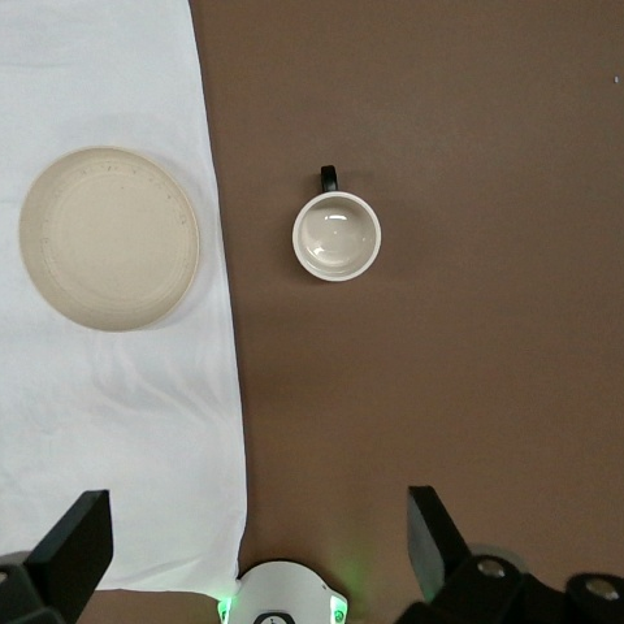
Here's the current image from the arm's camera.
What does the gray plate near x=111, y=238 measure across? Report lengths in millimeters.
approximately 229mm
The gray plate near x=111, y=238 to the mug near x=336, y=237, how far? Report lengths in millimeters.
approximately 285mm
